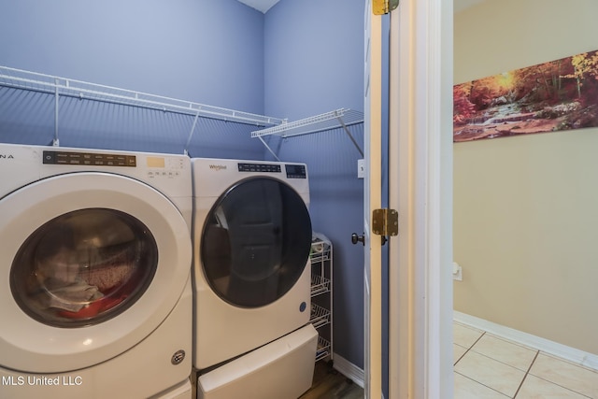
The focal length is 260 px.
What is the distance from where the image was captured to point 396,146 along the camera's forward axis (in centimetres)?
85

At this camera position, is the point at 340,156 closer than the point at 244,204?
No

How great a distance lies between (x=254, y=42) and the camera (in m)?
2.16

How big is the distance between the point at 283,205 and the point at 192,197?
0.44 m

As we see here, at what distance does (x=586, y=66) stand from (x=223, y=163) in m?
2.17

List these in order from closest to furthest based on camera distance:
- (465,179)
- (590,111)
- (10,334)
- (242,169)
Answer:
1. (10,334)
2. (242,169)
3. (590,111)
4. (465,179)

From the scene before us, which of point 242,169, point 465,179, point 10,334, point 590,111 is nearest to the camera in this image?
point 10,334

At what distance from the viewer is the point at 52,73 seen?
4.59 feet

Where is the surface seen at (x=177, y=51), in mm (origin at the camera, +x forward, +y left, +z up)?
(1774, 833, 1009)

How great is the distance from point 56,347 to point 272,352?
803mm

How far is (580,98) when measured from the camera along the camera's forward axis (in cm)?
157

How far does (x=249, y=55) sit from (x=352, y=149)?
1.29 meters

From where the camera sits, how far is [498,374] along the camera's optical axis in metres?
1.56

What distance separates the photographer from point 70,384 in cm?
82

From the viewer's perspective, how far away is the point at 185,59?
1.81 meters

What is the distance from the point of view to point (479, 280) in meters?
2.02

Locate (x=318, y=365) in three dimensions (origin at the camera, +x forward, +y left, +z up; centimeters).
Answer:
(163, -12, -104)

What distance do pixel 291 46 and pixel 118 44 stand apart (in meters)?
1.12

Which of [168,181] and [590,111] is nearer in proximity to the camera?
[168,181]

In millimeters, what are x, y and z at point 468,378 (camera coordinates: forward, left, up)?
(1535, -1003, -1061)

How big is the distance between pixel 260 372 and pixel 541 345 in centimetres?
191

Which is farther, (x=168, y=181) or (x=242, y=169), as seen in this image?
(x=242, y=169)

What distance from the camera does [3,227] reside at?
0.71 meters
